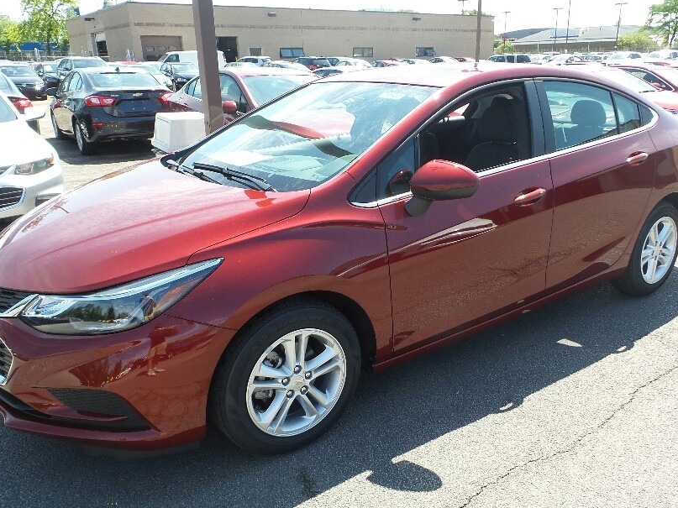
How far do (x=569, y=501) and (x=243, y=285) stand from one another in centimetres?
161

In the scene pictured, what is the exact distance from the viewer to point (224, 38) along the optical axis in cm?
5489

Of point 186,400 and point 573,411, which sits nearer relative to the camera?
point 186,400

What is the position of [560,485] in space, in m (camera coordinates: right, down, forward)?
(0.95, 1.00, 2.67)

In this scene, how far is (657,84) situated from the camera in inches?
557

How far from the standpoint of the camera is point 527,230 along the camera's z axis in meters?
3.51

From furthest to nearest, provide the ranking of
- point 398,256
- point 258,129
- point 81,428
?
point 258,129
point 398,256
point 81,428

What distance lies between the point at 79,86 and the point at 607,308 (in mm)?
10564

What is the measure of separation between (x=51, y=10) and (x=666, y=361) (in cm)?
8401

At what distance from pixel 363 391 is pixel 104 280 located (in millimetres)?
1580

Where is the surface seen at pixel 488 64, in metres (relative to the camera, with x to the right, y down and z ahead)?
(0.92, -1.17, 3.95)

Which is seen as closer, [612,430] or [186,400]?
[186,400]

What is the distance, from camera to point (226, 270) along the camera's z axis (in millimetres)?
2589

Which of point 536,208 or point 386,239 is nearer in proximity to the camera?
point 386,239

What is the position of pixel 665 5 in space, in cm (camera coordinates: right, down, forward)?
(4033, -3067, 7832)

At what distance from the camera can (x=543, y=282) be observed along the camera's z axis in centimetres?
375

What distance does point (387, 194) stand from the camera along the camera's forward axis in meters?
3.08

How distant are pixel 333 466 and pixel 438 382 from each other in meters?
0.96

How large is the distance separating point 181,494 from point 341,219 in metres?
1.37

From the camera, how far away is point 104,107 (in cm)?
1122

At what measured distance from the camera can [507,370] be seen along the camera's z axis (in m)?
3.68

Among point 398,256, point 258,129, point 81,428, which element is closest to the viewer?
point 81,428

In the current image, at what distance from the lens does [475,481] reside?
2.71 m
